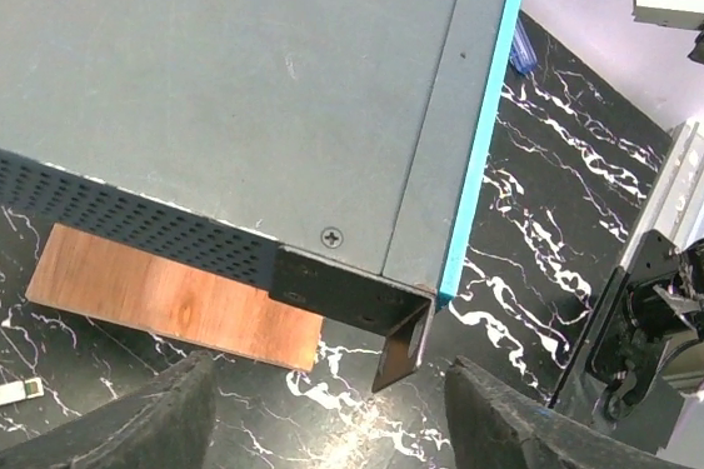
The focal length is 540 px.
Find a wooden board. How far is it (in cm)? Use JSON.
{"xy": [101, 279], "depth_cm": 41.0}
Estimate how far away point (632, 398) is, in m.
0.531
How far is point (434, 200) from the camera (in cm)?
14.3
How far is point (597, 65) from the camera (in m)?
0.673
